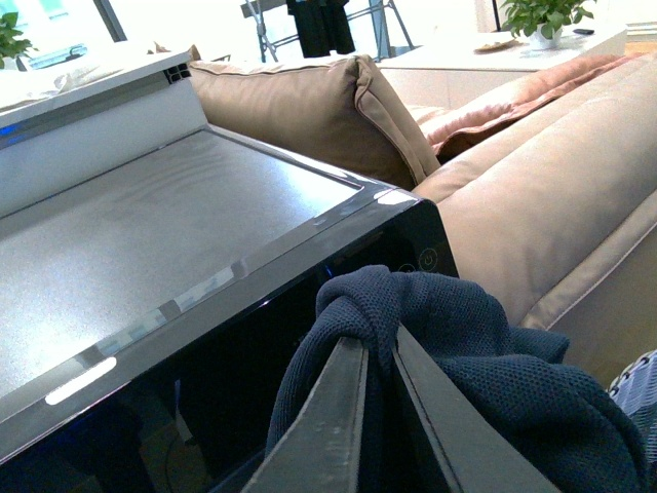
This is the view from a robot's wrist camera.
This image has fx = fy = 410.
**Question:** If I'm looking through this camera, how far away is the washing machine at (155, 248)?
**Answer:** 37.5 centimeters

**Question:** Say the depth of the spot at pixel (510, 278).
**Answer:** 45.6 centimeters

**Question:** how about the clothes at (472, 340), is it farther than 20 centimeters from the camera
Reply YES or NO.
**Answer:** NO

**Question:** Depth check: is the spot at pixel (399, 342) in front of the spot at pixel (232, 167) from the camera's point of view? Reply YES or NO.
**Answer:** YES

